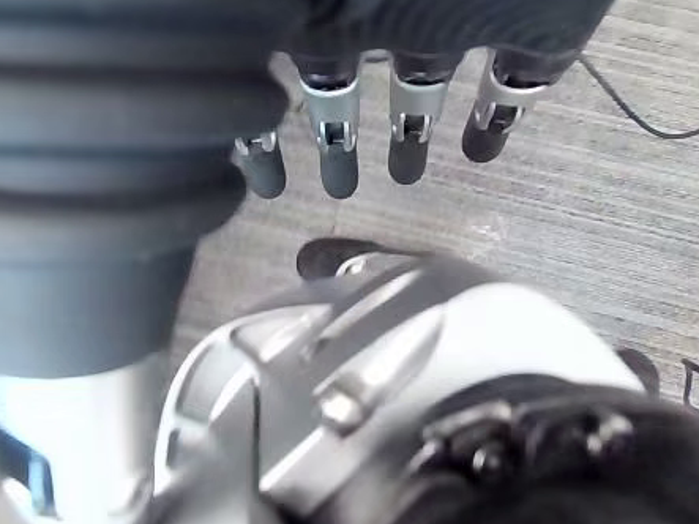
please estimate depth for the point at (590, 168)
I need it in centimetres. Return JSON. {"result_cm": 59.7}
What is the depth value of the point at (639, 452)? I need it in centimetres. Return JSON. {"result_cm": 9.2}
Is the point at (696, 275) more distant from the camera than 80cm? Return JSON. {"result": false}
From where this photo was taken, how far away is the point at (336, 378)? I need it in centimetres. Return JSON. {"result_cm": 10.1}
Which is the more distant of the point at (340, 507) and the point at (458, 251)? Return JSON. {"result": "point at (458, 251)"}
